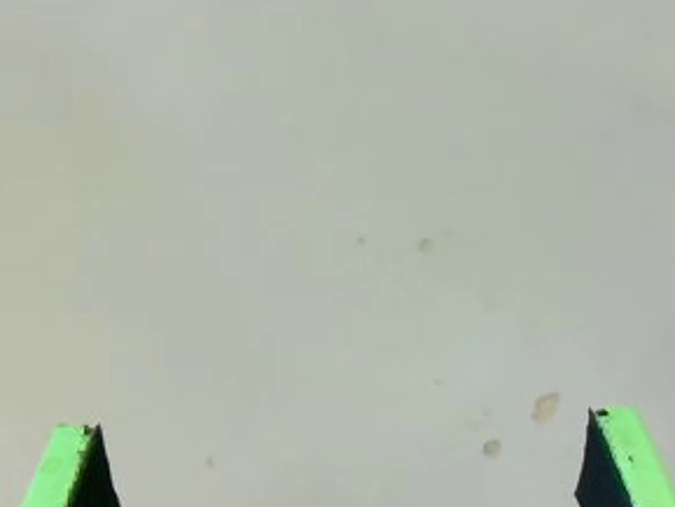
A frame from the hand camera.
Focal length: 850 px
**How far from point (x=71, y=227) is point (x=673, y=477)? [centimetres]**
28.7

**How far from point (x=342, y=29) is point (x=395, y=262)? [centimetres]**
12.4

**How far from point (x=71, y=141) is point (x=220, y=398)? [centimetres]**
17.2

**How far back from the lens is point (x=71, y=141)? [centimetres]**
41.9

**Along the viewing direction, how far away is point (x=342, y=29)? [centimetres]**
38.4

